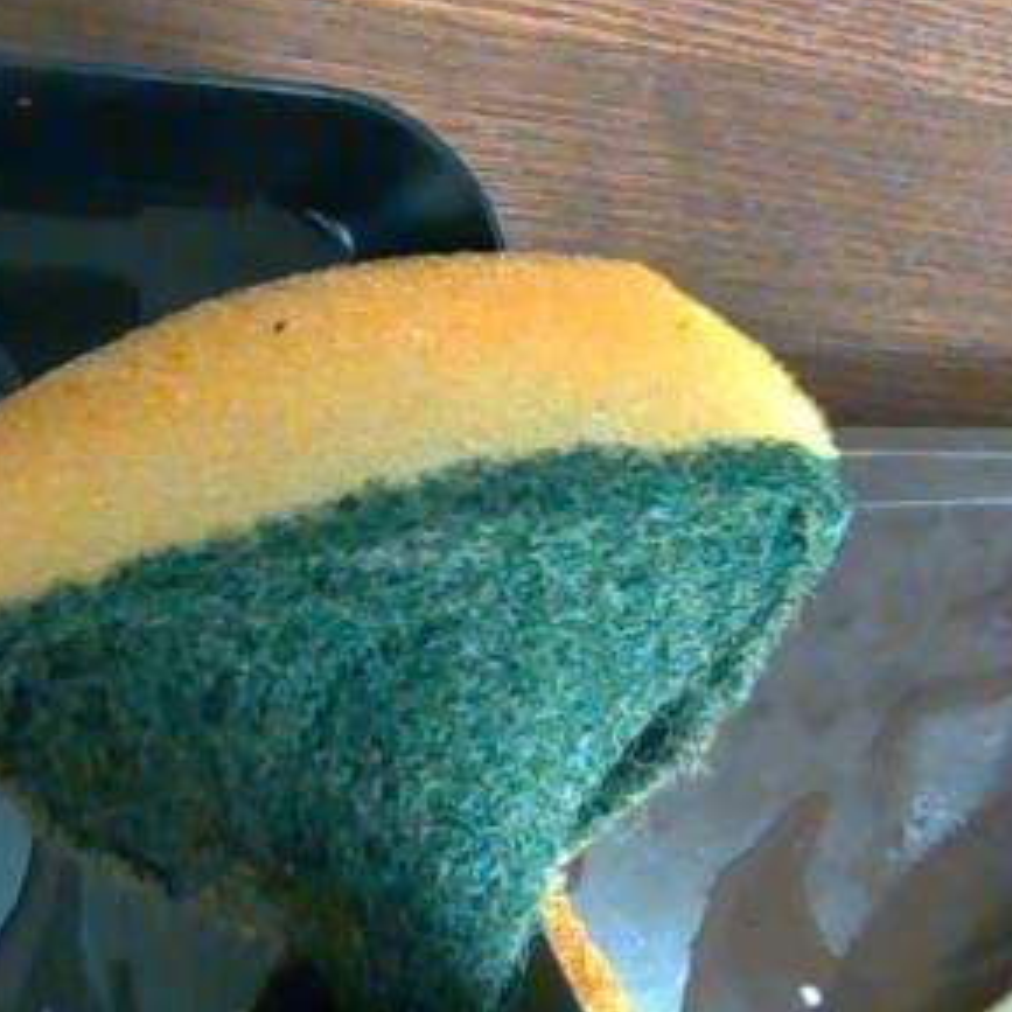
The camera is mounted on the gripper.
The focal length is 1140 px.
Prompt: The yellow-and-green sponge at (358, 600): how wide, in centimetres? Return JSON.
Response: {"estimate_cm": 4.8}

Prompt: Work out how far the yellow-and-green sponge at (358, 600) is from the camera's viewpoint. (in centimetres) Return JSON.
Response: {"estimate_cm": 6.7}

